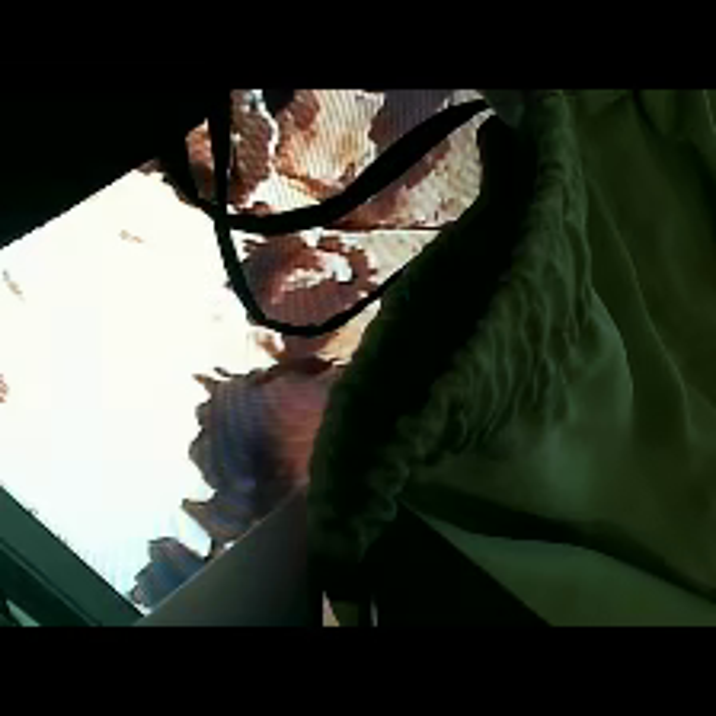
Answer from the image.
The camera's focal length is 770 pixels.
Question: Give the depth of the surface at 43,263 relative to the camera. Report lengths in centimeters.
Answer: 21.8cm

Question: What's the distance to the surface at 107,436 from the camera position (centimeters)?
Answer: 23.5cm

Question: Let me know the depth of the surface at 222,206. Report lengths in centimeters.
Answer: 23.6cm

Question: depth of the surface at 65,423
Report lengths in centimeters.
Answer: 22.9cm

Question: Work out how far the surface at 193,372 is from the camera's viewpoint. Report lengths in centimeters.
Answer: 24.2cm

